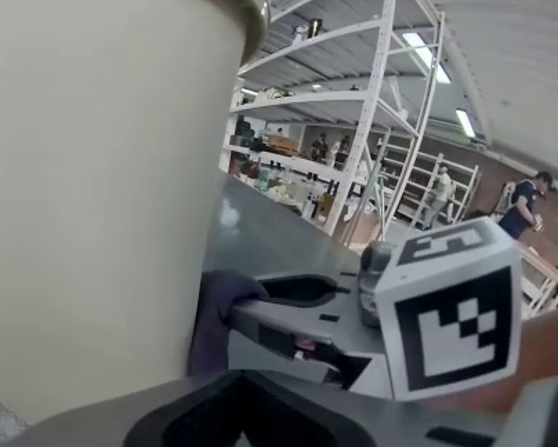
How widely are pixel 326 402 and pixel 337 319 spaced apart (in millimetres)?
54

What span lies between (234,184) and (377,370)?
1813 millimetres

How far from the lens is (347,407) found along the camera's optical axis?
64mm

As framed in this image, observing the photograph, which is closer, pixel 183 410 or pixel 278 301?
pixel 183 410

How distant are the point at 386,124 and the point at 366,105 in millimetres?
526

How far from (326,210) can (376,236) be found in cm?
45.2

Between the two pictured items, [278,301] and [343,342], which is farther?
[278,301]

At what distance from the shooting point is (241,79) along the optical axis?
2.239m

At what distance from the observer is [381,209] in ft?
4.376

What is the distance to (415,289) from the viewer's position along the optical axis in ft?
0.247

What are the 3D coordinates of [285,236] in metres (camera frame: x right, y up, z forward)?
(0.029, -0.058, 0.938)

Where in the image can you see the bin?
(43, 160)

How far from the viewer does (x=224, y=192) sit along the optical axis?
1.433m

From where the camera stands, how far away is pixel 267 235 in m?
0.906

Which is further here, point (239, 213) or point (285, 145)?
point (285, 145)

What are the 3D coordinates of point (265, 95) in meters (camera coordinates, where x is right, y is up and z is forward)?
(-0.088, 1.232, 1.927)

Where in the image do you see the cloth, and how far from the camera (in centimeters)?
[213, 319], 13.6 centimeters

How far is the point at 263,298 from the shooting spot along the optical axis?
0.153 meters

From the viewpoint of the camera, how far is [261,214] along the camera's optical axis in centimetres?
115.8
